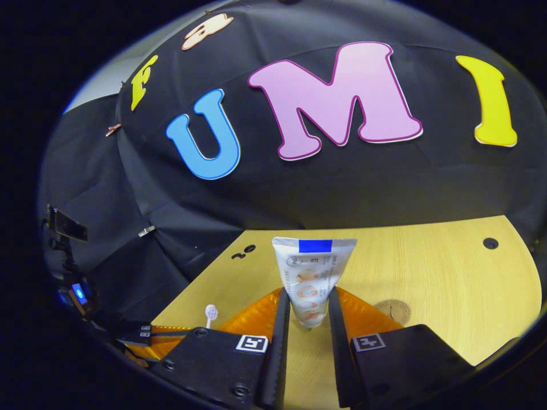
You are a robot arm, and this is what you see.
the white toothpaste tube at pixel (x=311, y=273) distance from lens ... 11.4 centimeters.
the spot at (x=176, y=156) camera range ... 64.3 centimeters.
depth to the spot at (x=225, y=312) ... 42.7 centimeters.
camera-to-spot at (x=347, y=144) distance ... 38.3 centimeters.
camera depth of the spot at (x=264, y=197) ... 61.8 centimeters.
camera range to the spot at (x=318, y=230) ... 64.4 centimeters.
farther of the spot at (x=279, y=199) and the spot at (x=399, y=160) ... The spot at (x=279, y=199).
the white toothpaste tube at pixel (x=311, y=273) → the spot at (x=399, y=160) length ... 39.6 centimeters.
